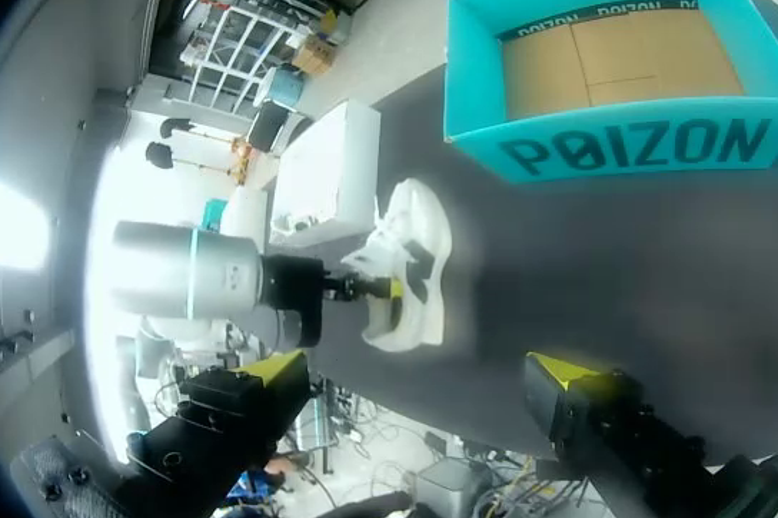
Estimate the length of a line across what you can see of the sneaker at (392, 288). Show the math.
Physical size ≈ 27.6 cm
Edges: (387, 351), (403, 181)
Apparent size = √((403 − 387)² + (351 − 181)²) = 171 px
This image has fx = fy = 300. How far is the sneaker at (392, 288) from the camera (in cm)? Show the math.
Distance = focal length × physical size / apparent size = 300 × 27.6 / 171 = 48.4 cm
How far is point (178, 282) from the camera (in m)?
0.223
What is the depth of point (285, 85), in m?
3.117
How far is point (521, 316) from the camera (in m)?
0.393
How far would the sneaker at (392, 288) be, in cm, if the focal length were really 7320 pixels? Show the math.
Distance = focal length × physical size / apparent size = 7320 × 27.6 / 171 = 1181.5 cm
